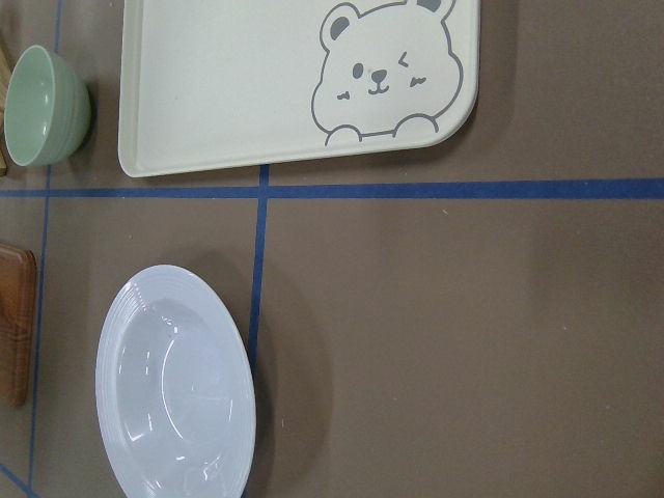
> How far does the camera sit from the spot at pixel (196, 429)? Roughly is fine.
414 mm
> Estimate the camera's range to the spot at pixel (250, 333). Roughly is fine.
391 mm
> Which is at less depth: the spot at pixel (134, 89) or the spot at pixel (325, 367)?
the spot at pixel (325, 367)
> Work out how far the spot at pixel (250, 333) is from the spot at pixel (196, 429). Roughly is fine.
103 mm
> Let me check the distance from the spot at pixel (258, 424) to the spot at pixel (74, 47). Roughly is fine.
514 mm
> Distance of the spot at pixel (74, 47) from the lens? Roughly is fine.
592 mm
